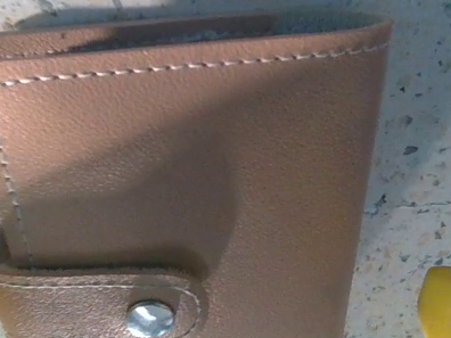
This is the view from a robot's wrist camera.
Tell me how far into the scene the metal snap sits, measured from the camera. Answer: around 8.1cm
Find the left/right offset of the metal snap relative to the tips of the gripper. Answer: 0.9cm to the left
